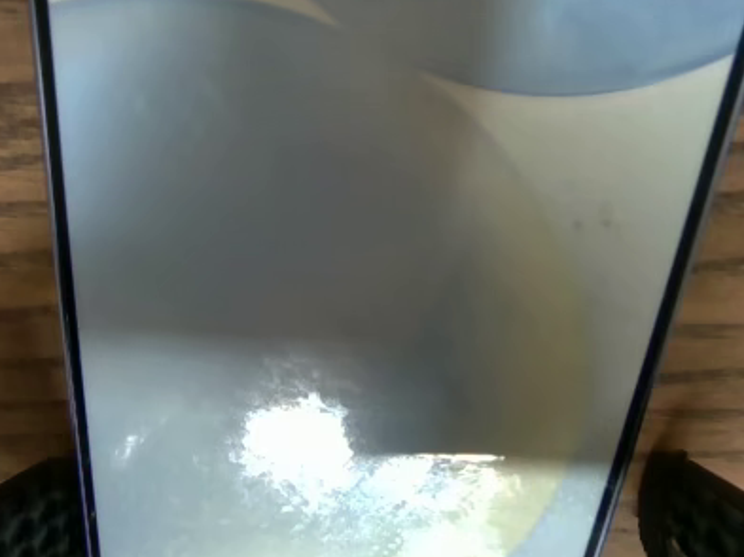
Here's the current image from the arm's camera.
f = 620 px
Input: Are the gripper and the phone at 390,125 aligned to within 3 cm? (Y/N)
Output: N
